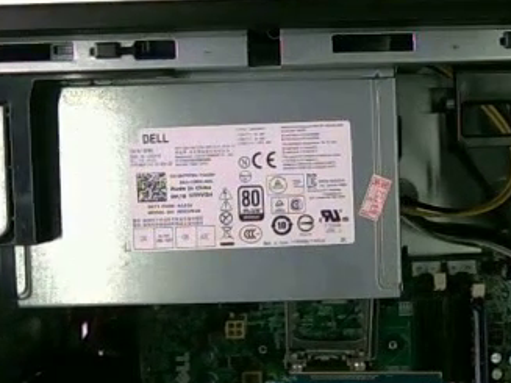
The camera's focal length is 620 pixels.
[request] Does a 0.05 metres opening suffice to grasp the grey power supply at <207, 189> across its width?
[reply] No
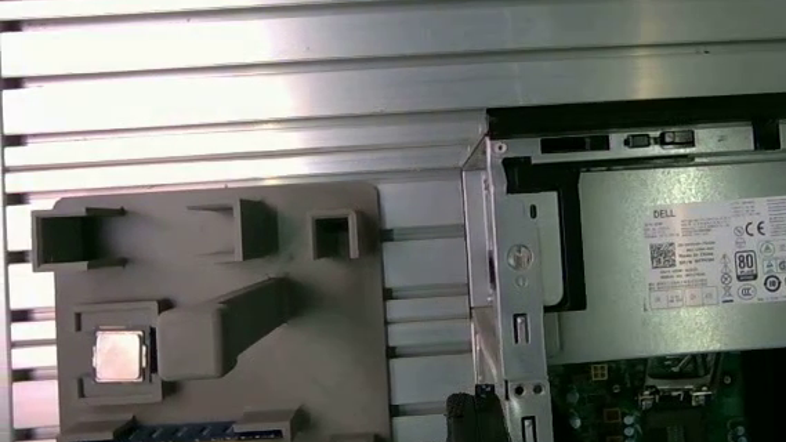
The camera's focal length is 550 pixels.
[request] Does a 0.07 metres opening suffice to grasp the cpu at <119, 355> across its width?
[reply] Yes
